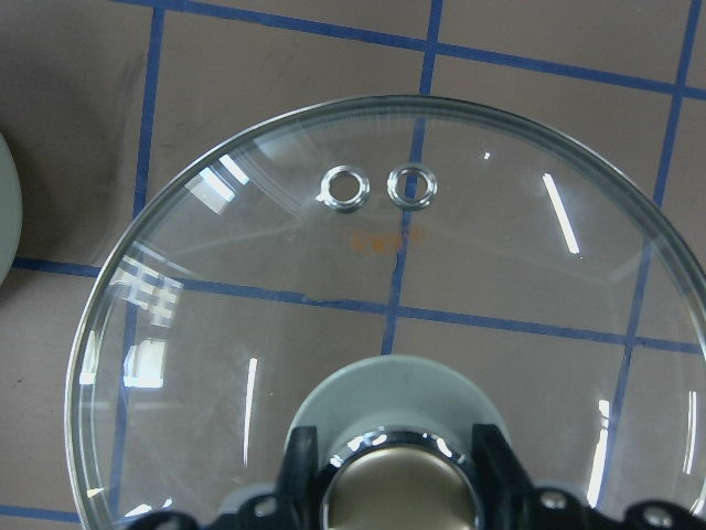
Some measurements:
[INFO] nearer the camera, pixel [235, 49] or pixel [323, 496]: pixel [323, 496]
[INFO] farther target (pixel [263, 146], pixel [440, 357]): pixel [440, 357]
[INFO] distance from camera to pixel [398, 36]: 0.447 meters
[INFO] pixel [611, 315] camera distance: 0.440 meters
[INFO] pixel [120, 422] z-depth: 0.215 meters
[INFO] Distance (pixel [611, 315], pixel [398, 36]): 0.305 meters
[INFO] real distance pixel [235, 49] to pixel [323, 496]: 0.403 meters
